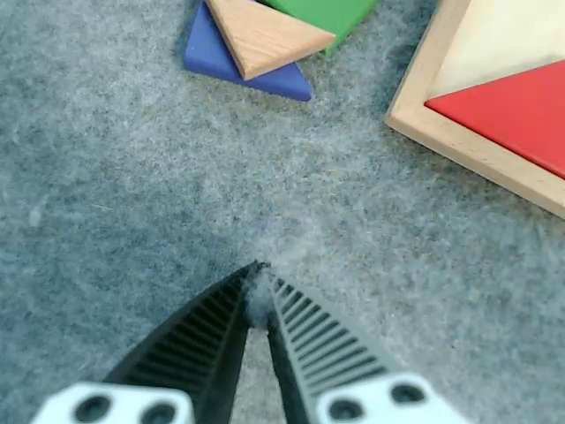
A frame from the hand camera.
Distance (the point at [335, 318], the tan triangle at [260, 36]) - 9.4 cm
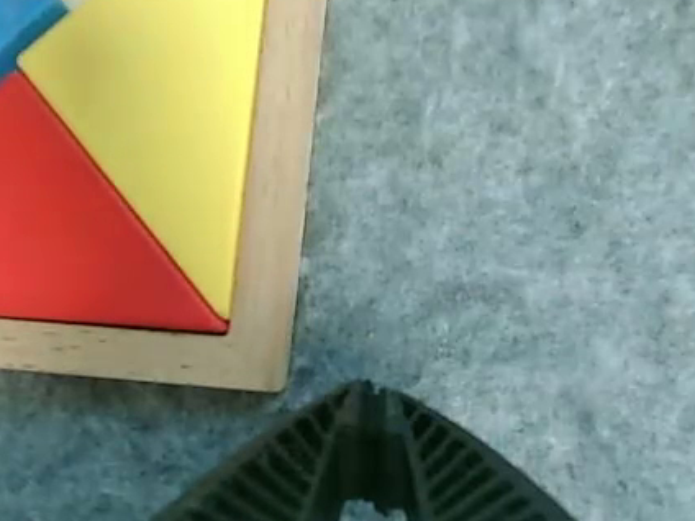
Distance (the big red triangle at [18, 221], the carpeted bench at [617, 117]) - 11.5 cm
